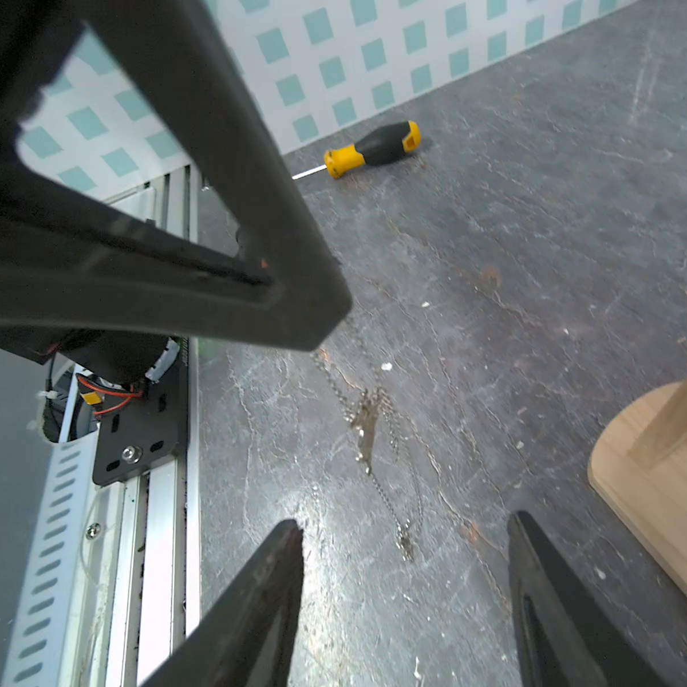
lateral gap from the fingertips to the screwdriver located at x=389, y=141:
1.7 centimetres to the left
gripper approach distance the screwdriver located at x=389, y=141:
39.9 centimetres
